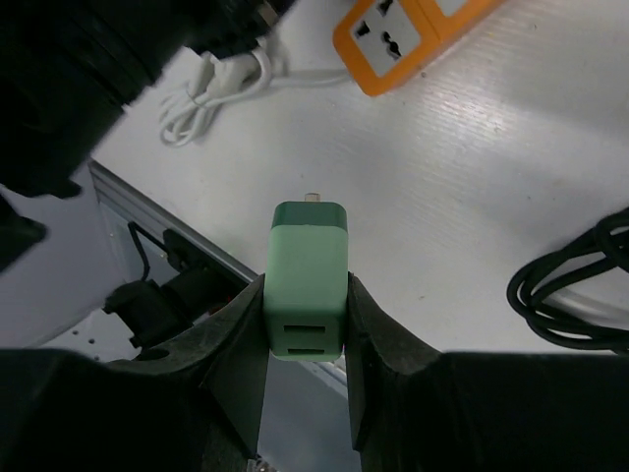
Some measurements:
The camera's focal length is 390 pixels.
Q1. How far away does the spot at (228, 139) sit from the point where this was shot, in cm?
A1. Maybe 38.6 centimetres.

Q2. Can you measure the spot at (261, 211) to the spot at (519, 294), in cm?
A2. My estimate is 25.9 centimetres.

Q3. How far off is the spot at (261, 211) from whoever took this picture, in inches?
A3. Roughly 16.1 inches from the viewpoint.

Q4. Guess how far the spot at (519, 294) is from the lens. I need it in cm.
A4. 24.9 centimetres, roughly.

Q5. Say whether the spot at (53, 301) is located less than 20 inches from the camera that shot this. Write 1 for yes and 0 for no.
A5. 0

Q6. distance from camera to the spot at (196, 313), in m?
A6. It's 0.487 metres away.

